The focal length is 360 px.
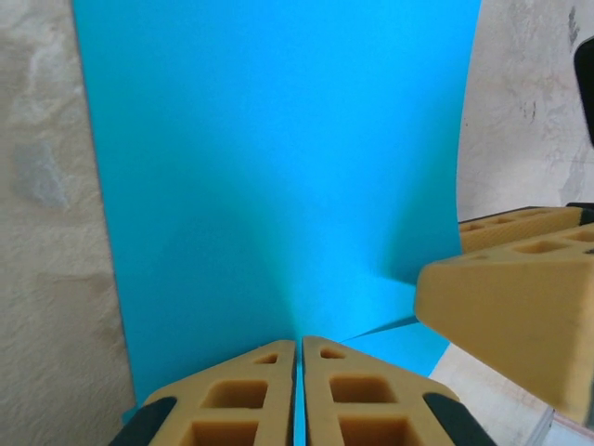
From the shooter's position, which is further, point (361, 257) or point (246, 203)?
point (361, 257)

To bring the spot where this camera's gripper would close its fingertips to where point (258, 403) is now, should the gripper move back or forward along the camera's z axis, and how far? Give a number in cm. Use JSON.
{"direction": "back", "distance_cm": 2.1}

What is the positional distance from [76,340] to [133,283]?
14 mm

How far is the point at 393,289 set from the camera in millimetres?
115

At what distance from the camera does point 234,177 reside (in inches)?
3.16

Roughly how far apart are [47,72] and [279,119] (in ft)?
0.149

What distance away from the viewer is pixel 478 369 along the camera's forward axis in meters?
0.249

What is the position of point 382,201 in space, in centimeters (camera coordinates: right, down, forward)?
(2.7, -0.6, 10.8)

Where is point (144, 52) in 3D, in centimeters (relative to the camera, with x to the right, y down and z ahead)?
(-2.7, -3.0, 6.4)

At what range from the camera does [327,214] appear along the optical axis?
0.098m

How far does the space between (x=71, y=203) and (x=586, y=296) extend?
9.9cm

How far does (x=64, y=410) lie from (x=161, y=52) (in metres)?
0.070

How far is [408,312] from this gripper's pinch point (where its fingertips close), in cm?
4.7

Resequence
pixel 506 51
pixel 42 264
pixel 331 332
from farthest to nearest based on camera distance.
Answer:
pixel 506 51, pixel 331 332, pixel 42 264

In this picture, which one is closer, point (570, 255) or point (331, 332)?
point (570, 255)

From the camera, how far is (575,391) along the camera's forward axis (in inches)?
2.87

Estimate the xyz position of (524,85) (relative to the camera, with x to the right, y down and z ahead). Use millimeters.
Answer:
(129, -75, 199)

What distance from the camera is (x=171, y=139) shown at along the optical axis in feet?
0.231

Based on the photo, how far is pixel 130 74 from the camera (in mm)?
63

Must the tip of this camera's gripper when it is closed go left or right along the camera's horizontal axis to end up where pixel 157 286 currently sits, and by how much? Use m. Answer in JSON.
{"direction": "left", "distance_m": 0.029}

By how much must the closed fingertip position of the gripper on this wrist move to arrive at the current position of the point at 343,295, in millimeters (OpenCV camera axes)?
(14, -12, 13)

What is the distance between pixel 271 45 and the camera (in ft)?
0.260

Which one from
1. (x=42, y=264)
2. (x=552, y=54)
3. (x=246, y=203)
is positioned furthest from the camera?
(x=552, y=54)

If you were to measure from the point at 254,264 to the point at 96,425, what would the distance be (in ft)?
0.152

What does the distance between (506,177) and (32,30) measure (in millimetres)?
225

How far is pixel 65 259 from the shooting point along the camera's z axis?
0.208ft

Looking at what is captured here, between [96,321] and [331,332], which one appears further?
[331,332]
